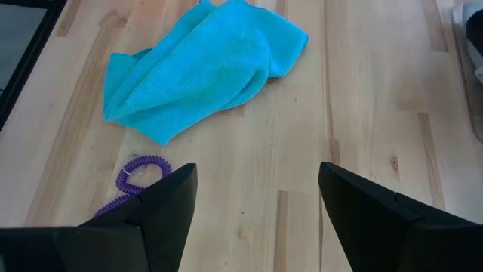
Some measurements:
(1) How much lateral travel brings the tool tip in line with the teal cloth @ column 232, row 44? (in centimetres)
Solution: The horizontal offset in the image from the tool tip to the teal cloth is 2.0 cm left.
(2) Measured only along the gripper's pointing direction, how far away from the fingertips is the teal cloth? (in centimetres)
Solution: Measured along the approach axis, the fingertips are short of the teal cloth by 19.5 cm.
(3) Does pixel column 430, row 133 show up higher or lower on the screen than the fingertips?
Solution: In the photo, pixel column 430, row 133 appears higher than the fingertips.
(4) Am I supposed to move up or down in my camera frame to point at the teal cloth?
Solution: To face the teal cloth head-on, the arm should shift in its camera frame up.
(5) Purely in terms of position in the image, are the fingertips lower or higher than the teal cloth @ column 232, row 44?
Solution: In the image, the fingertips appear lower than the teal cloth @ column 232, row 44.
